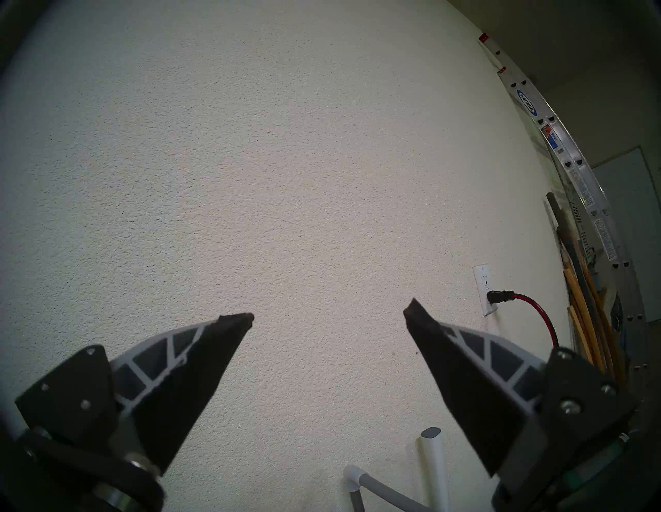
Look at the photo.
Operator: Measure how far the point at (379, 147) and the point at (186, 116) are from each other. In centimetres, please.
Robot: Around 34.2 centimetres.
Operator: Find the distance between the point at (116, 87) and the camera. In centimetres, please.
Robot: 26.0 centimetres, roughly.
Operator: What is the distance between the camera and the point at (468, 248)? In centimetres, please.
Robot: The point at (468, 248) sits about 56.2 centimetres away.
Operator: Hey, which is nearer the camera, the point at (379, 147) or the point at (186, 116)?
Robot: Closer: the point at (186, 116)
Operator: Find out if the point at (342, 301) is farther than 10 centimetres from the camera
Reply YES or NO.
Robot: YES
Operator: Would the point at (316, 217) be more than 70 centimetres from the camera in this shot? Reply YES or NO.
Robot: NO
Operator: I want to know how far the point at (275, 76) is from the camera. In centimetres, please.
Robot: I'd say 39.8 centimetres.
